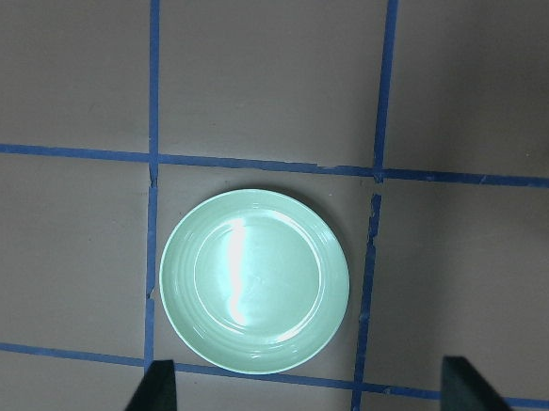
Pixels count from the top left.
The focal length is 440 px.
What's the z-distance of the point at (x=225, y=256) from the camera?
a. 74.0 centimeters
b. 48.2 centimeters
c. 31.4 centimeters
b. 48.2 centimeters
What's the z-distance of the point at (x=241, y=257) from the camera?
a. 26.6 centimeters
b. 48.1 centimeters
b. 48.1 centimeters
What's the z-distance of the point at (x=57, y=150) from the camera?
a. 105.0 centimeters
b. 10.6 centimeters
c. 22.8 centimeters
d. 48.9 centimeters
d. 48.9 centimeters
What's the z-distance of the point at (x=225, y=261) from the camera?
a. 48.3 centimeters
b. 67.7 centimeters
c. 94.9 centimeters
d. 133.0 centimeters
a. 48.3 centimeters
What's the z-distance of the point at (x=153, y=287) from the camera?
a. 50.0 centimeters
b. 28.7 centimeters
a. 50.0 centimeters
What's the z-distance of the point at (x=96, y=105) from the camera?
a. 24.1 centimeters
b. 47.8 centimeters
b. 47.8 centimeters
